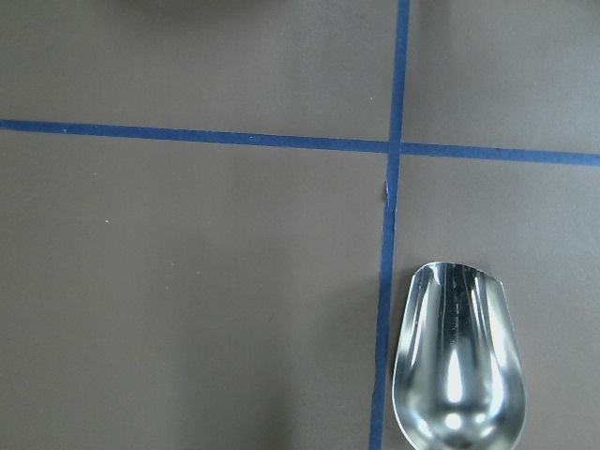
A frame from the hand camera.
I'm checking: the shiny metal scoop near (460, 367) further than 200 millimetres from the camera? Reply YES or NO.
YES
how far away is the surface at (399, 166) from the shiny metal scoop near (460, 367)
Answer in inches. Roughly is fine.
about 7 inches
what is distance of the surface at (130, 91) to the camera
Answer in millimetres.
about 379 millimetres
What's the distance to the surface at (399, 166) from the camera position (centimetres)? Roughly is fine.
about 37 centimetres
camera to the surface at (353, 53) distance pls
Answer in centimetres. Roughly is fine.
about 37 centimetres
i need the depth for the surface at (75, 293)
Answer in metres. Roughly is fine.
about 0.37 metres
